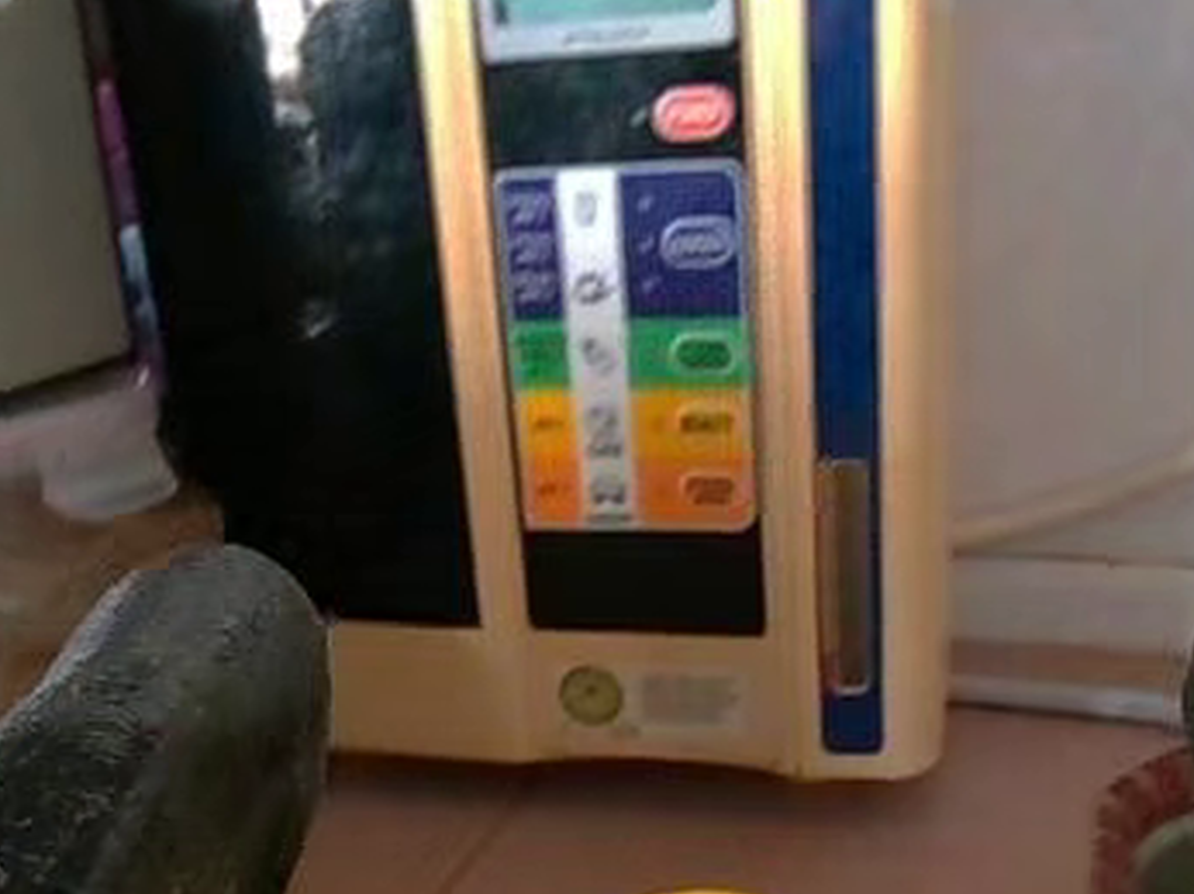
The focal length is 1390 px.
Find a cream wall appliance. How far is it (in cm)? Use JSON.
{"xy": [533, 101], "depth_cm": 36.5}
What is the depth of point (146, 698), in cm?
7.5
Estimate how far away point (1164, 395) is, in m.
0.512
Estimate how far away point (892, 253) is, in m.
0.361
